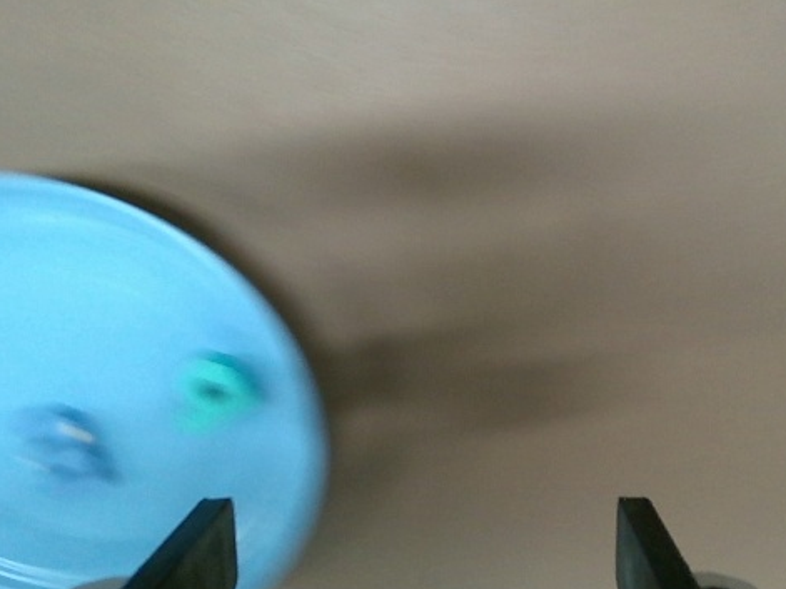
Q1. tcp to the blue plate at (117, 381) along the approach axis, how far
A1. Roughly 8.5 centimetres.

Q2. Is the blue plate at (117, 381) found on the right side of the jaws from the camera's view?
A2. no

